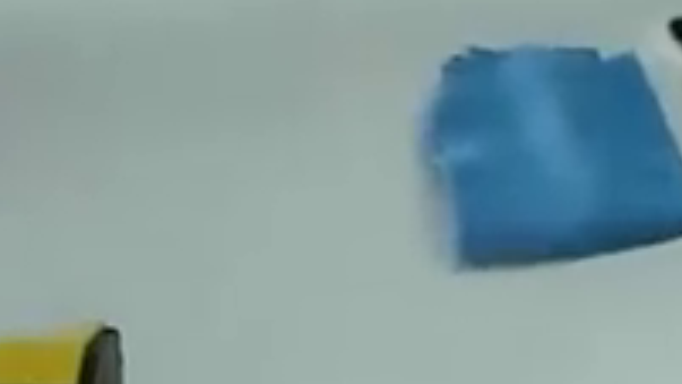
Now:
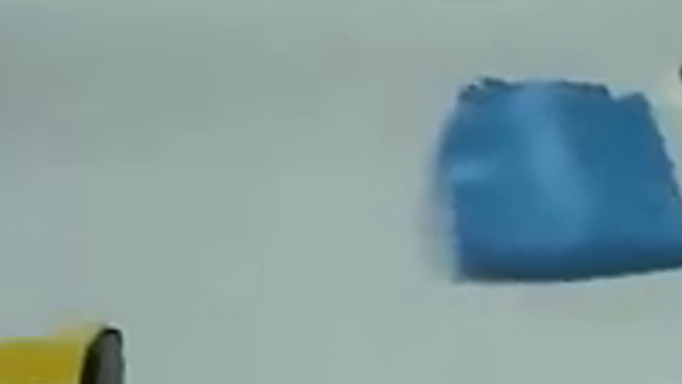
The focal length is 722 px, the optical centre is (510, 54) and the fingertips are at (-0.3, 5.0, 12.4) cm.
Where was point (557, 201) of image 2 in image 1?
[558, 174]
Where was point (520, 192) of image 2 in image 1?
[519, 167]
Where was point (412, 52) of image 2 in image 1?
[391, 26]
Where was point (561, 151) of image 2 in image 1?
[557, 121]
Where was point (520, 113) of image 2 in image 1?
[511, 83]
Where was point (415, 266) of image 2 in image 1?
[413, 253]
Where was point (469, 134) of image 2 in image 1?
[459, 108]
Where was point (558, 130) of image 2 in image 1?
[551, 99]
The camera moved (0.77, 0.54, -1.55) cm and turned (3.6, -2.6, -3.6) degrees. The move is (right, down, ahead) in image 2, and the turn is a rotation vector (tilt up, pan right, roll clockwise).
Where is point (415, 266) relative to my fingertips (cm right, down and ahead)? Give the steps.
Same point in image 1: (413, 253)
Lens distortion: small
With the camera's turn undone = (413, 253) rotated by (-3.6, 2.6, 3.6) degrees = (431, 296)
Parallax in y = 296 - 266 = 30 px
Pixels from centre = 296 - 54 = 242 px
Depth = (focal length · move down - pixels from centre · move ahead) / parallax = (722 · 0.54 - 242 · (-1.55)) / 30 = (389.88 - (-375.1)) / 30 = 764.98 / 30 = 25.5 cm
Right of the camera ≈ -3.5 cm
Down from the camera ≈ 7.8 cm
From the fingertips = (right, down, depth) - fingertips = (-3.5, 7.8, 25.5) - (-0.3, 5.0, 12.4) = (-3.2, 2.8, 13.1) cm
Between the fingers? no
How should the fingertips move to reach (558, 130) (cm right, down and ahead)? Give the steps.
Same point in image 1: (551, 99)
Lens distortion: small
With the camera's turn undone = (551, 99) rotated by (-3.6, 2.6, 3.6) degrees = (580, 149)
Parallax in x = 580 - 558 = 22 px
Pixels from centre = 580 - 510 = 70 px
Depth = (focal length · move right - pixels from centre · move ahead) / parallax = (722 · 0.77 - 70 · (-1.55)) / 22 = (555.94 - (-108.5)) / 22 = 664.44 / 22 = 30.2 cm
Right of the camera = (x - centre x) · depth / focal length = (558 - 510) · 30.2 / 722 = 2.0 cm
Down from the camera = (y - centre y) · depth / focal length = (130 - 54) · 30.2 / 722 = 3.2 cm
From the fingertips = (right, down, depth) - fingertips = (2.0, 3.2, 30.2) - (-0.3, 5.0, 12.4) = (2.3, -1.8, 17.8) cm
Between the fingers? no
